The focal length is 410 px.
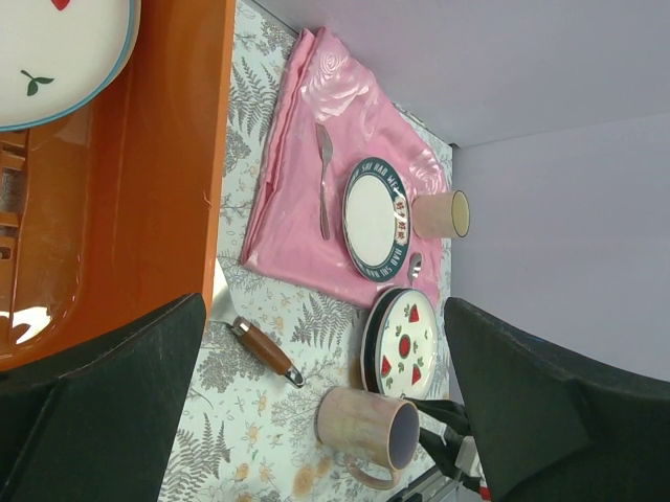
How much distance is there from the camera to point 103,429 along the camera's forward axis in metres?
0.084

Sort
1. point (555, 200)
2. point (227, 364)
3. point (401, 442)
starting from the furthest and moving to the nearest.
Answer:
point (555, 200)
point (401, 442)
point (227, 364)

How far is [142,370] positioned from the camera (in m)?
0.101

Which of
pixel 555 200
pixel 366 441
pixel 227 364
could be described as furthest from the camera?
pixel 555 200

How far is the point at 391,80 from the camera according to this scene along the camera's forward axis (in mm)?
700

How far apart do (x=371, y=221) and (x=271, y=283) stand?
230 millimetres

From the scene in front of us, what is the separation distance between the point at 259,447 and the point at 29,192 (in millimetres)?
360

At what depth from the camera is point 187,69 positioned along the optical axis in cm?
26.8

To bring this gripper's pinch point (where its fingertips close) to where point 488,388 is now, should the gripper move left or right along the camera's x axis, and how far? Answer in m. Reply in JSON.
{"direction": "right", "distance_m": 0.044}

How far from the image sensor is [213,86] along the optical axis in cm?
25.1

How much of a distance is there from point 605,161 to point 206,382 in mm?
850

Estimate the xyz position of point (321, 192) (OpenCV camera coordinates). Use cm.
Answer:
(-0.7, -8.7, 58.0)

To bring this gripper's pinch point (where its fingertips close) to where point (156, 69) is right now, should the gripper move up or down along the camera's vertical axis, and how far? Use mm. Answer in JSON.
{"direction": "up", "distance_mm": 150}

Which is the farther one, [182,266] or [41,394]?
[182,266]

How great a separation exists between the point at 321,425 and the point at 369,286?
0.216m

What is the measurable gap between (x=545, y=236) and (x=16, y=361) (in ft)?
2.979

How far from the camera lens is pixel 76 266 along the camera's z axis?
0.312 m

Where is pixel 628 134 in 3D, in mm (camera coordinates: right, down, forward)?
(593, -237, 796)

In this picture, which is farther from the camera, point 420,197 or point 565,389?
point 420,197

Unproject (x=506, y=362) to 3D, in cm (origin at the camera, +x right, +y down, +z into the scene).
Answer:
(4.3, 2.6, 9.8)

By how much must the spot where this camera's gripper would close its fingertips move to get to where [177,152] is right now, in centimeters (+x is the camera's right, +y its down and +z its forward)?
(-9.5, -8.4, 11.5)

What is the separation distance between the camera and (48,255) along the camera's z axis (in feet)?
0.978

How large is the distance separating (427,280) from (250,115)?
1.618 ft

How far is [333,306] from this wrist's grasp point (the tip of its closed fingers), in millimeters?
455

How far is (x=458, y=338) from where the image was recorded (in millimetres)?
133

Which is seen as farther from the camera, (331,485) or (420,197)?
(420,197)

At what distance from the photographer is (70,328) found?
11.69 inches
